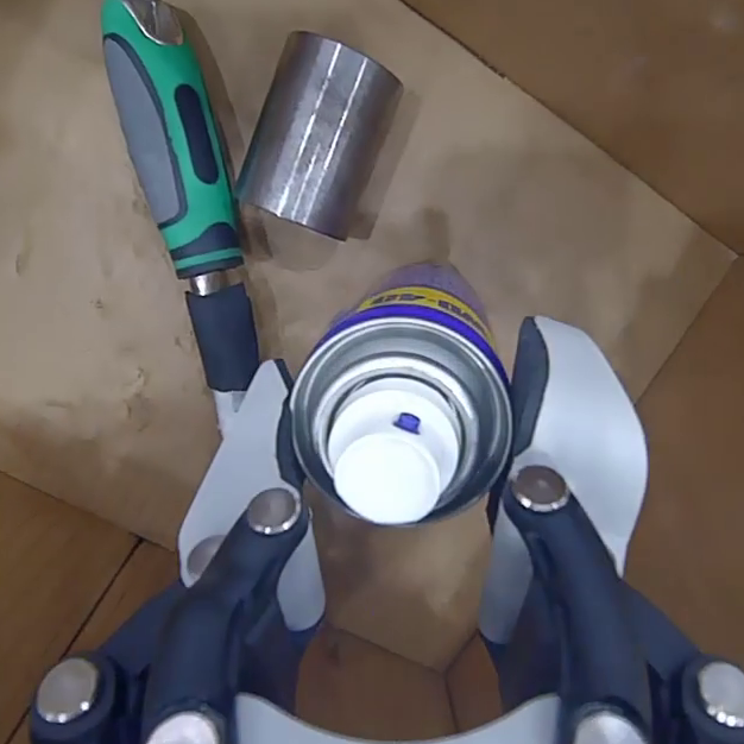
In the real world, the longest dimension of the short steel cylinder is about 5.7 cm.
In this image, the depth of the blue spray can is roughly 9.7 cm.
The distance from the green-handled screwdriver at (175,140) to the short steel cylinder at (322,132) is 4.6 cm.
The short steel cylinder is roughly 3.9 cm across.
